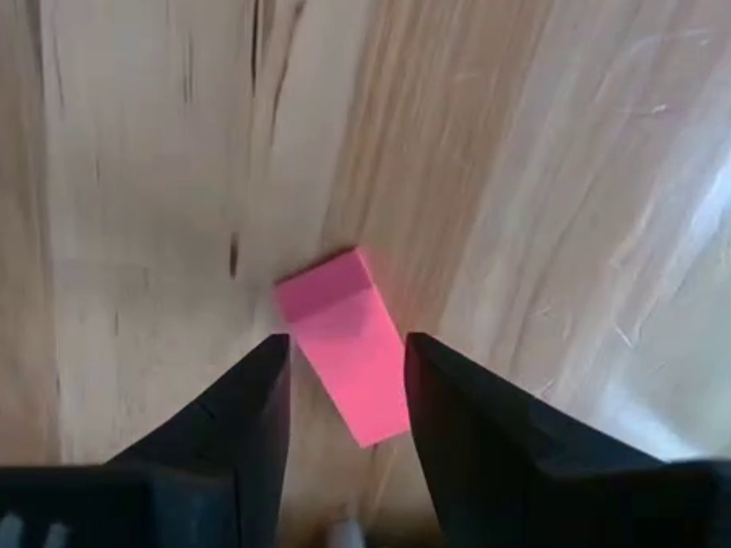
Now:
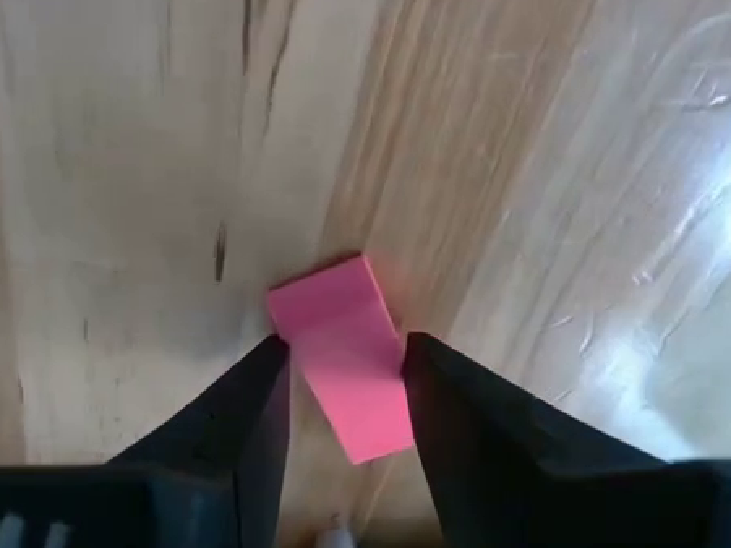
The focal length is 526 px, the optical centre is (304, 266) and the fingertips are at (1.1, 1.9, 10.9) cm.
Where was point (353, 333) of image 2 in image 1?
[353, 322]
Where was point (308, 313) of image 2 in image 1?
[311, 304]
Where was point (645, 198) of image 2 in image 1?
[607, 195]
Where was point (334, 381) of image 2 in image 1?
[337, 366]
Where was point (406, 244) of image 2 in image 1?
[395, 240]
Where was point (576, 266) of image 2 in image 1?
[550, 259]
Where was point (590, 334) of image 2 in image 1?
[570, 324]
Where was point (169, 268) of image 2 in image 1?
[190, 266]
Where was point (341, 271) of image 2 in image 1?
[338, 265]
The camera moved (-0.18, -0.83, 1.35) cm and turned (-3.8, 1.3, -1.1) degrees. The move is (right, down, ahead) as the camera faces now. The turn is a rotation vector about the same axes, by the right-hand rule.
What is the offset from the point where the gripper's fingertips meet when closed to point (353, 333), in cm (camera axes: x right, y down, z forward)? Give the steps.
In image 1: (353, 322)
Lens distortion: small
With the camera's turn undone = (353, 322) rotated by (3.8, -1.3, 1.1) degrees = (340, 288)
Parallax in y = 288 - 333 = -45 px
Pixels from centre = 288 - 266 = 22 px
Depth = (focal length · move down - pixels from centre · move ahead) / parallax = (526 · (-0.83) - 22 · 1.35) / (-45) = (-436.58 - 29.7) / (-45) = -466.28 / (-45) = 10.4 cm
Right of the camera = (x - centre x) · depth / focal length = (353 - 304) · 10.4 / 526 = 1.0 cm
Down from the camera = (y - centre y) · depth / focal length = (333 - 266) · 10.4 / 526 = 1.3 cm
From the fingertips = (right, down, depth) - fingertips = (1.0, 1.3, 10.4) - (1.1, 1.9, 10.9) = (-0.1, -0.6, -0.5) cm
Is that point where the fingertips would close? yes
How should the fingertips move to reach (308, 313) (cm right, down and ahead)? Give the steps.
In image 1: (311, 304)
Lens distortion: small
With the camera's turn undone = (311, 304) rotated by (3.8, -1.3, 1.1) degrees = (299, 269)
Parallax in y = 269 - 313 = -44 px
Pixels from centre = 269 - 266 = 3 px
Depth = (focal length · move down - pixels from centre · move ahead) / parallax = (526 · (-0.83) - 3 · 1.35) / (-44) = (-436.58 - 4.05) / (-44) = -440.63 / (-44) = 10.0 cm
Right of the camera = (x - centre x) · depth / focal length = (308 - 304) · 10.0 / 526 = 0.1 cm
Down from the camera = (y - centre y) · depth / focal length = (313 - 266) · 10.0 / 526 = 0.9 cm
From the fingertips = (right, down, depth) - fingertips = (0.1, 0.9, 10.0) - (1.1, 1.9, 10.9) = (-1.0, -1.0, -0.9) cm
Is that point where the fingertips would close? maybe
